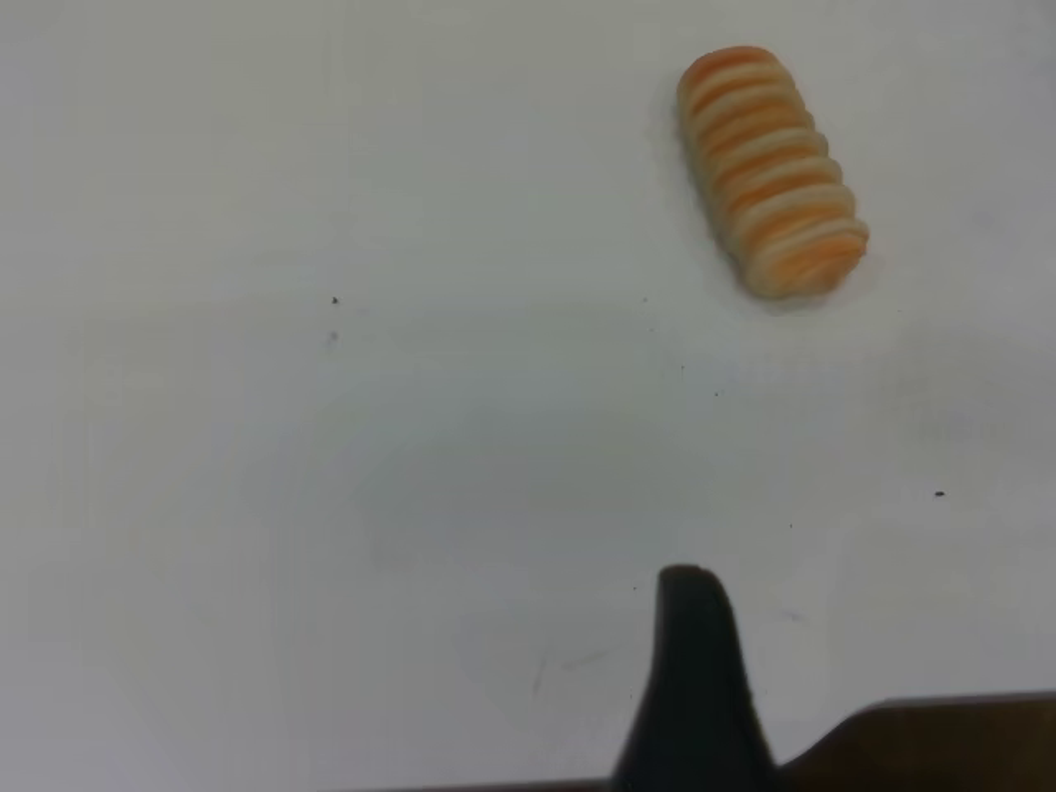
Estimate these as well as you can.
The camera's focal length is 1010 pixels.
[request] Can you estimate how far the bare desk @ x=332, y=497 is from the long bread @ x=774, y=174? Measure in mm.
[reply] 261
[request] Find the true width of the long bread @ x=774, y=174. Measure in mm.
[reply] 66
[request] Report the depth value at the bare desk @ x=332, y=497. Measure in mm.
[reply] 460
